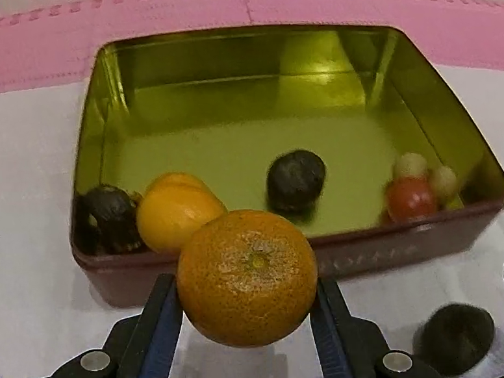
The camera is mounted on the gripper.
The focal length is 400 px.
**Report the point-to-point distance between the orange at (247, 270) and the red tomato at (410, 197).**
approx. 14.9cm

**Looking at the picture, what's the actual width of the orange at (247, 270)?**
approx. 4.0cm

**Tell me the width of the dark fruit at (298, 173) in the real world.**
approx. 3.4cm

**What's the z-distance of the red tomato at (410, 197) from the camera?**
approx. 21.9cm

